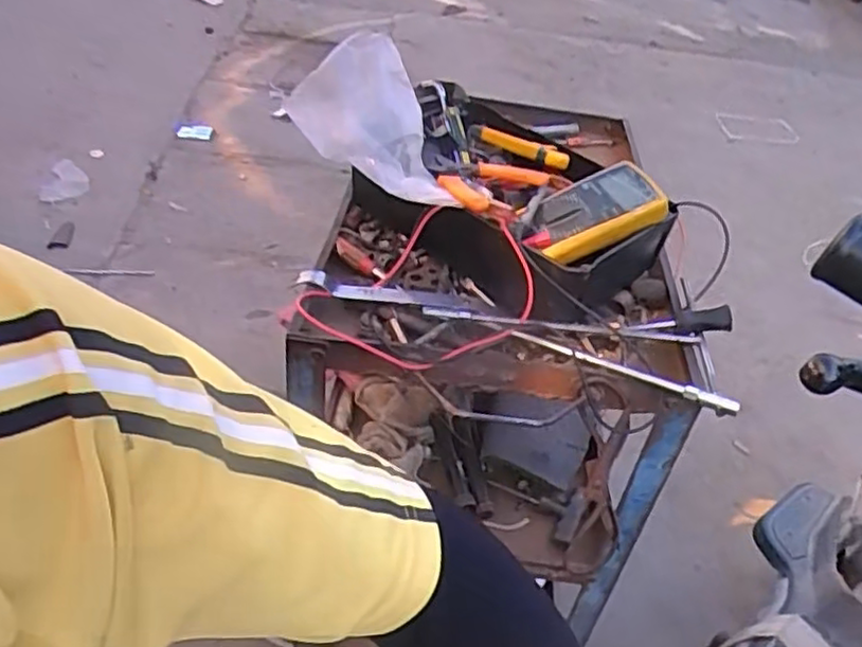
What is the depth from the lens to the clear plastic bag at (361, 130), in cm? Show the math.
Edges: (359, 31), (427, 205)
Physical size across the line of sight ≈ 20.1 cm
Size in pixels = √((427 − 359)² + (205 − 31)²) = 187 px
Focal length ≈ 720 px
Distance from the camera = focal length × physical size / size in pixels = 720 × 20.1 / 187 = 77.4 cm
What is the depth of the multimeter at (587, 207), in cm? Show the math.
Edges: (526, 245), (654, 182)
Physical size across the line of sight ≈ 15.5 cm
Size in pixels = √((654 − 526)² + (245 − 182)²) = 143 px
Distance from the camera = focal length × physical size / size in pixels = 720 × 15.5 / 143 = 78.0 cm
